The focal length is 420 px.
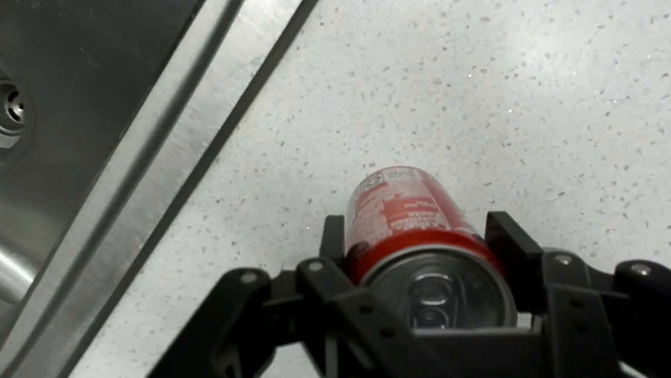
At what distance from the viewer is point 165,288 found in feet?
0.868

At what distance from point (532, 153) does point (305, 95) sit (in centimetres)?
12.8

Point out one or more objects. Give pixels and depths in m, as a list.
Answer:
- can [404,207]: 0.165 m

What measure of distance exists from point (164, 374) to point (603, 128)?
0.238 metres

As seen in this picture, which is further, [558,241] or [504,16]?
[558,241]

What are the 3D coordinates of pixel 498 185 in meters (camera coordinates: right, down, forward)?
(0.091, -0.002, 0.236)

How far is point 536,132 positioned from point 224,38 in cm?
17.3

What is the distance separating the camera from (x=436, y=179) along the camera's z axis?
0.215 meters

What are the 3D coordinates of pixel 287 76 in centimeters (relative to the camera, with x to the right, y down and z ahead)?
(-2.6, -6.1, 22.9)

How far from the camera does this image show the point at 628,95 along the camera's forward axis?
0.221 m

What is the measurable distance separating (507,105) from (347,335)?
0.587ft

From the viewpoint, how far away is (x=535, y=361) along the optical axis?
0.290 feet

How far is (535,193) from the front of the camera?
236 millimetres

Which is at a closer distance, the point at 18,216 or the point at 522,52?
the point at 522,52

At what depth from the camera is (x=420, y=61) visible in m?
0.223

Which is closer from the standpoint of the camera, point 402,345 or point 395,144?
point 402,345

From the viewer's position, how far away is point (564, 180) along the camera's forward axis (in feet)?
0.765

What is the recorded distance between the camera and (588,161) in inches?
9.06
